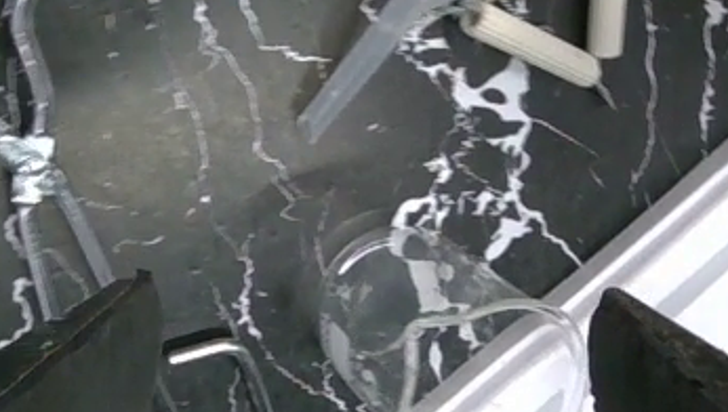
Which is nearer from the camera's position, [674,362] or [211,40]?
[674,362]

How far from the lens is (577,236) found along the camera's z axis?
1.063 ft

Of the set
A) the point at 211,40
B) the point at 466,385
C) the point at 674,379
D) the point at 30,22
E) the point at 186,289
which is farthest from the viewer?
the point at 466,385

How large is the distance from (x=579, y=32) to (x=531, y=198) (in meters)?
0.058

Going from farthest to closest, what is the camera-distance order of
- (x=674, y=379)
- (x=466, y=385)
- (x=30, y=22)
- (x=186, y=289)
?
(x=466, y=385), (x=186, y=289), (x=30, y=22), (x=674, y=379)

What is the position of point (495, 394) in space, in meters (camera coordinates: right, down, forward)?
(0.046, 0.065, 0.315)

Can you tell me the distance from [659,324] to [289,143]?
16.2 centimetres

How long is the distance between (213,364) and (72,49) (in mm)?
104

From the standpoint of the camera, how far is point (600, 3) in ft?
0.934

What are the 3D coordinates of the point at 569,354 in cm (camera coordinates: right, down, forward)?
(7.3, 5.3, 32.5)

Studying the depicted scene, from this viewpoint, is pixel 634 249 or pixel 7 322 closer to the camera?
pixel 7 322

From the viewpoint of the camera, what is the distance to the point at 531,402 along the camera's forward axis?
0.323 m

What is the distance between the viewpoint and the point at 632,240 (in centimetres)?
32.7

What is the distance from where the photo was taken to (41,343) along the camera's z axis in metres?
0.113

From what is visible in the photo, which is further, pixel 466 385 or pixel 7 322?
pixel 466 385

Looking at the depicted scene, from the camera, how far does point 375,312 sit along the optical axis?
0.292m

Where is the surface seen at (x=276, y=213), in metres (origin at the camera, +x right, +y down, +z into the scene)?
(-0.026, 0.002, 0.271)

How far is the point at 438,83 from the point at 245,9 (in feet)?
0.217

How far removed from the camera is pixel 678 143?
33.0cm

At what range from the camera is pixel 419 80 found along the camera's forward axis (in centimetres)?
27.6

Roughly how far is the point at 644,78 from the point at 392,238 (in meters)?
0.107

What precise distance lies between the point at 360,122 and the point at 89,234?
0.275 ft

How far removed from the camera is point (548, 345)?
0.319 metres
